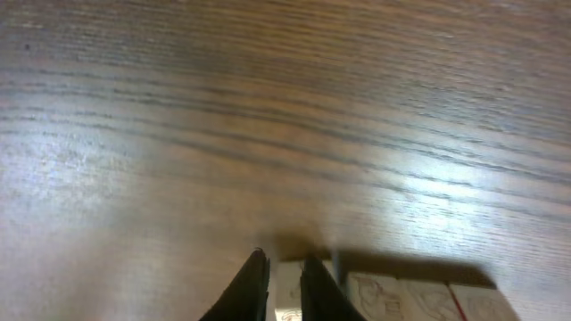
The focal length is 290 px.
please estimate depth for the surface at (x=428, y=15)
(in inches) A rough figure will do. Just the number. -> 4
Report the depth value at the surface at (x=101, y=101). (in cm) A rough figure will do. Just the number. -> 12
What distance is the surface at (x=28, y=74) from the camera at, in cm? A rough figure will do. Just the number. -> 11
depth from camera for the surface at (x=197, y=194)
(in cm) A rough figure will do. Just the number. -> 14
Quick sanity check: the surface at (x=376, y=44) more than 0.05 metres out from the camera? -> yes
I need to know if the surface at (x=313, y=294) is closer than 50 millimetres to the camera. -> no
